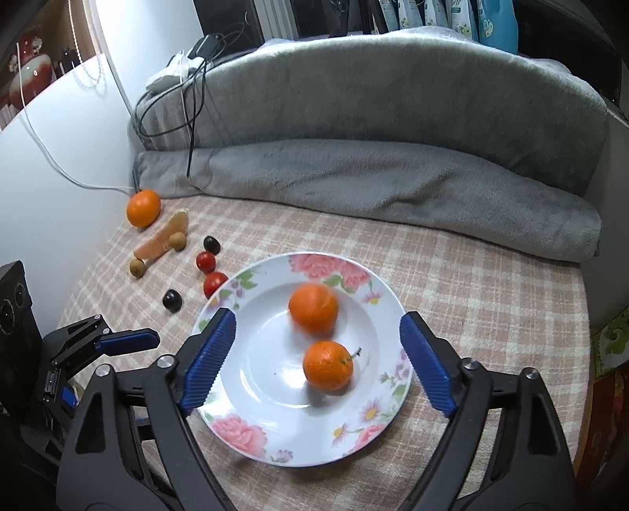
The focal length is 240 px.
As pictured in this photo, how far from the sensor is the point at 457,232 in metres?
0.236

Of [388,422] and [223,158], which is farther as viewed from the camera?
[223,158]

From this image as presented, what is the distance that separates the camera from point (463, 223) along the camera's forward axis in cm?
22.0

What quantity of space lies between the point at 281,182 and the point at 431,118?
7.65 inches

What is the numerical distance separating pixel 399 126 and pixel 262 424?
1.002 feet

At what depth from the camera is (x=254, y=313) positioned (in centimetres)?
21.0

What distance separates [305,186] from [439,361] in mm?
253

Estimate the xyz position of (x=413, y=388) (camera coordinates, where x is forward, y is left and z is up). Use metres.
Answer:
(0.152, -0.075, -0.108)

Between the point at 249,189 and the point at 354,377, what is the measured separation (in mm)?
271

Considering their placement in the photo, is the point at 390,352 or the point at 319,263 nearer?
the point at 390,352

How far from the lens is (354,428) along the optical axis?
0.122m

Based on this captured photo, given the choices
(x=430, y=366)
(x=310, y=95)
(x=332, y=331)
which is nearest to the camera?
(x=430, y=366)

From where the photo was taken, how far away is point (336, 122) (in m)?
0.260

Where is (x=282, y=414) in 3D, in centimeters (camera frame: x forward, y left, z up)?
(15.0, 2.6, -12.5)

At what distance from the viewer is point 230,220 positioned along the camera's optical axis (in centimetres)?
32.8

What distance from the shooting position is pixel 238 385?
0.168 metres

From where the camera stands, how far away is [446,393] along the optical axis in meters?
0.060

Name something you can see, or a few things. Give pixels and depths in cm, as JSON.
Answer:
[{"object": "plain orange", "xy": [313, 309], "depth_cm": 17.6}, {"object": "checked worktop", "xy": [472, 283], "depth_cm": 19.7}, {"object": "plate", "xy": [236, 429], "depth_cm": 13.1}, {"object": "grey blanket", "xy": [393, 177], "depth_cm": 24.4}, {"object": "stemmed orange", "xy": [327, 366], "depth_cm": 14.5}, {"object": "smaller tomato", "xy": [205, 261], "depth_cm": 25.9}]
